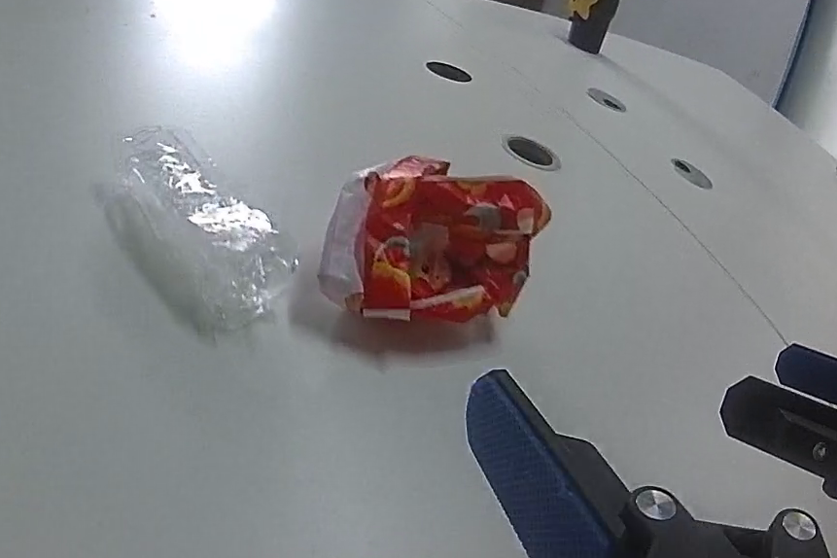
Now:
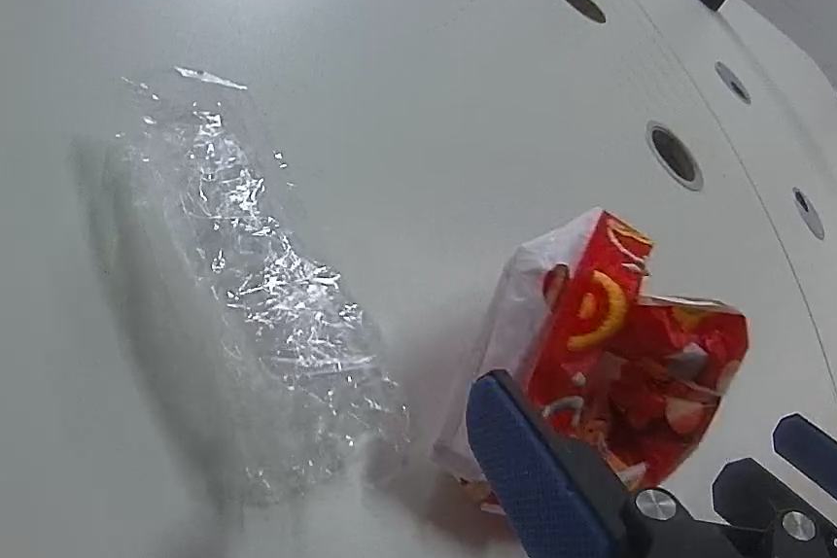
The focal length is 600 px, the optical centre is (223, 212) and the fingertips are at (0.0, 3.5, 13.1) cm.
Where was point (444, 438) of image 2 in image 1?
[326, 272]
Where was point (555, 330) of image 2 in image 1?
[373, 202]
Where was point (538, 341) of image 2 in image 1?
[363, 208]
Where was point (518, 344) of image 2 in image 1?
[356, 217]
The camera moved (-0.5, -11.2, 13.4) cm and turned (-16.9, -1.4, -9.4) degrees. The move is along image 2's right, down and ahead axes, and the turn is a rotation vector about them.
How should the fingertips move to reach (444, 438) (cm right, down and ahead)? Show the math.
In image 1: (326, 272)
Lens distortion: large, but it has little effect on this depth
Corrected for the turn = (326, 272) rotated by (16.9, 1.4, 9.4) degrees = (346, 112)
Disparity in y = 112 - 438 = -326 px
Pixels from centre = 112 - 212 = -100 px
Depth = (focal length * move down - pixels from centre * move ahead) / disparity = (600 * (-11.2) - (-100) * 13.4) / (-326) = (-6720 - (-1340)) / (-326) = -5380 / (-326) = 16.5 cm
Right of the camera ~ 6.8 cm
Down from the camera ~ 6.9 cm
From the fingertips = (right, down, depth) - fingertips = (6.8, 6.9, 16.5) - (0.0, 3.5, 13.1) = (6.8, 3.4, 3.4) cm
Between the fingers? no
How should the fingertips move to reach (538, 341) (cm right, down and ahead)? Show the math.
In image 1: (363, 208)
Lens distortion: large, but it has little effect on this depth
Corrected for the turn = (363, 208) rotated by (16.9, 1.4, 9.4) degrees = (398, 52)
Disparity in y = 52 - 341 = -289 px
Pixels from centre = 52 - 212 = -160 px
Depth = (focal length * move down - pixels from centre * move ahead) / disparity = (600 * (-11.2) - (-160) * 13.4) / (-289) = (-6720 - (-2144)) / (-289) = -4576 / (-289) = 15.8 cm
Right of the camera ~ 9.4 cm
Down from the camera ~ 3.8 cm
From the fingertips = (right, down, depth) - fingertips = (9.4, 3.8, 15.8) - (0.0, 3.5, 13.1) = (9.4, 0.3, 2.7) cm
Between the fingers? no
